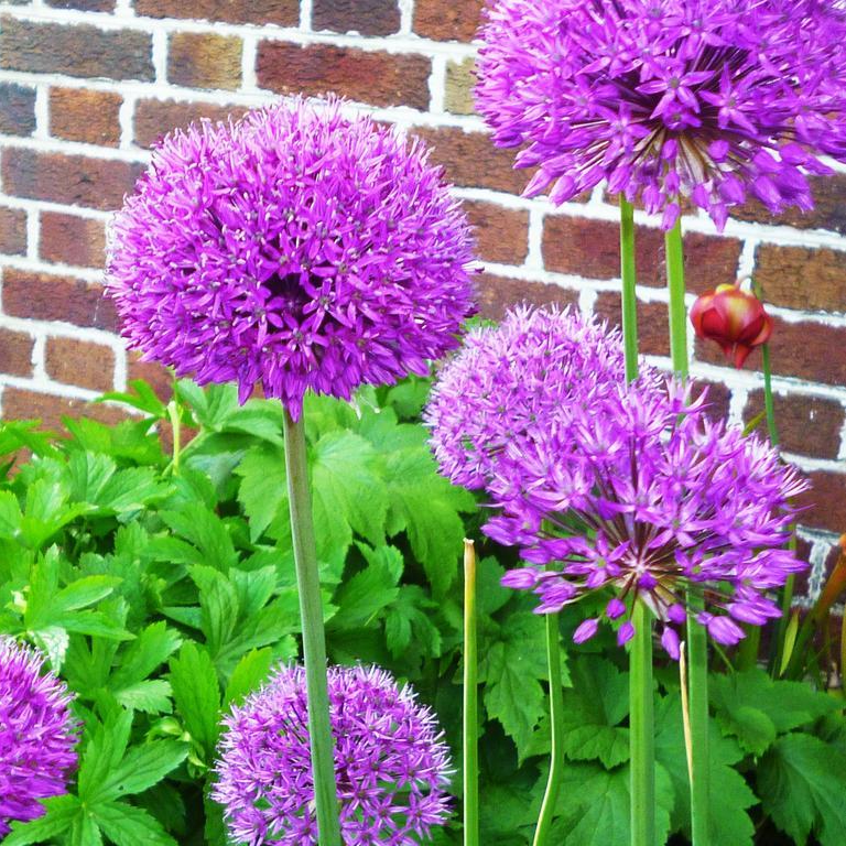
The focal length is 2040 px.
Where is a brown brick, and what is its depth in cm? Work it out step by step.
Location: (345, 74)
Opposite edges: (257, 63), (426, 83)
Span in pixels = √((426 - 257)² + (83 - 63)²) = 170 px
Real span ≈ 16.8 cm
Distance from the camera = focal length × real span / span in pixels = 2040 × 16.8 / 170 = 201.6 cm
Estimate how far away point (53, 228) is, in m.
2.239
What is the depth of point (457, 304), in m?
1.019
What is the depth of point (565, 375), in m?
1.045
